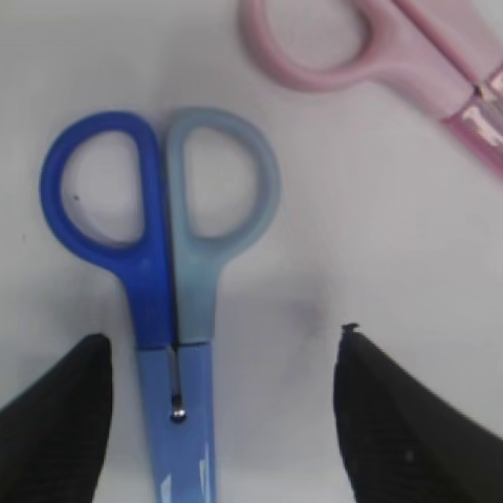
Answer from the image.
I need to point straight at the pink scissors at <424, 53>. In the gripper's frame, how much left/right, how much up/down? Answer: Move the gripper 4.2 cm to the right and 6.9 cm up.
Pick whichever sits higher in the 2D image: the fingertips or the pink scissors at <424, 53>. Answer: In the 2D image, the pink scissors at <424, 53> appears higher than the fingertips.
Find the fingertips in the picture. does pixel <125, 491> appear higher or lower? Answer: Pixel <125, 491> is lower in the picture.
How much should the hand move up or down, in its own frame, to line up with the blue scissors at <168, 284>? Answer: Move 1.9 cm up.
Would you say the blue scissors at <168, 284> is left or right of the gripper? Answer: The blue scissors at <168, 284>? left.
